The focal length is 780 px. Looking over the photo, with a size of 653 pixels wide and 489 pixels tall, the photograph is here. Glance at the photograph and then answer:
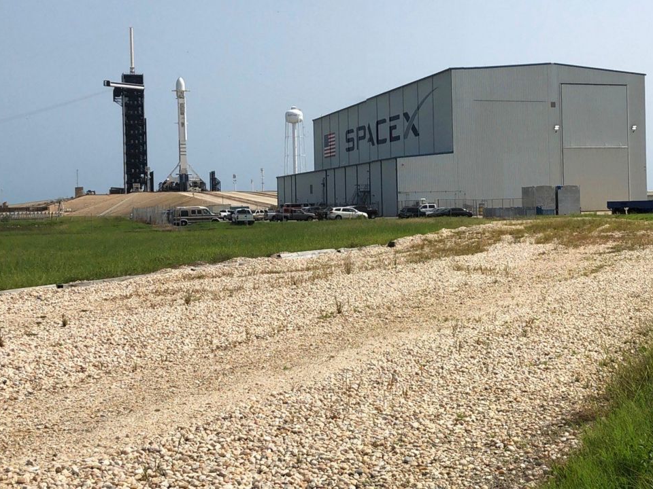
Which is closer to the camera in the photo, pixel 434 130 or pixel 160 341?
pixel 160 341

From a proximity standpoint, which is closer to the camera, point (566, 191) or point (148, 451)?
point (148, 451)

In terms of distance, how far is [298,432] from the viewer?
819 cm

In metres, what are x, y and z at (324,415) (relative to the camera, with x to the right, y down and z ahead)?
(-0.02, 1.94, 8.74)

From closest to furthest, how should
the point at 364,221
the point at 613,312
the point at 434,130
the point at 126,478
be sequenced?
the point at 126,478 → the point at 613,312 → the point at 364,221 → the point at 434,130

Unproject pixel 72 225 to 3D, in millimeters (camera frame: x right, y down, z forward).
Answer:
(-25645, -1958, 79189)

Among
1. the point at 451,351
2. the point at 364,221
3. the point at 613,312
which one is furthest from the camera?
the point at 364,221

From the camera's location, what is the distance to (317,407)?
357 inches

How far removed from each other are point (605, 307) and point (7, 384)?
37.7 ft

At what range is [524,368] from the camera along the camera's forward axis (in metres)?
10.8

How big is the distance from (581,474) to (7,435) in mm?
6244

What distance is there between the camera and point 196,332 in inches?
572

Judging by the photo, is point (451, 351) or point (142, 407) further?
point (451, 351)

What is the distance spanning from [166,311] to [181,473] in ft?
32.7

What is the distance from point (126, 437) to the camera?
27.0 feet

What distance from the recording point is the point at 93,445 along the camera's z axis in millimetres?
8055

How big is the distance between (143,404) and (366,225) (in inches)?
1735

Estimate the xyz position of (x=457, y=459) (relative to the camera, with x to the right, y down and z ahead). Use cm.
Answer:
(124, 204, 732)

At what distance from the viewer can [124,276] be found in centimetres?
2516

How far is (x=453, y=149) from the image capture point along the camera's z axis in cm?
7620

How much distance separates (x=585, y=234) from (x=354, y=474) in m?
35.4

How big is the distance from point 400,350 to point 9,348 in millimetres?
6576

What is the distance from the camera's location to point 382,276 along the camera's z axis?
23.1m
